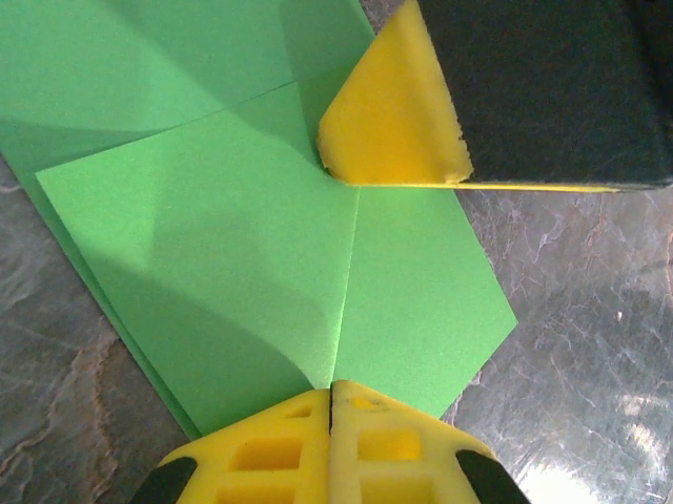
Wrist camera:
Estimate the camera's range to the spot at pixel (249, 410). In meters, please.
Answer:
about 0.086m
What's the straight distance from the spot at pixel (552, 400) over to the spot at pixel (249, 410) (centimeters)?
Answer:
about 10.9cm
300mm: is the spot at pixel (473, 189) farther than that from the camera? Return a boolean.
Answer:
false
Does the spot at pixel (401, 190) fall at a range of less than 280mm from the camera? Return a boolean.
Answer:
true
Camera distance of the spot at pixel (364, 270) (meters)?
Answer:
about 0.106m
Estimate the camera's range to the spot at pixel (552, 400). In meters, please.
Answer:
about 0.140m
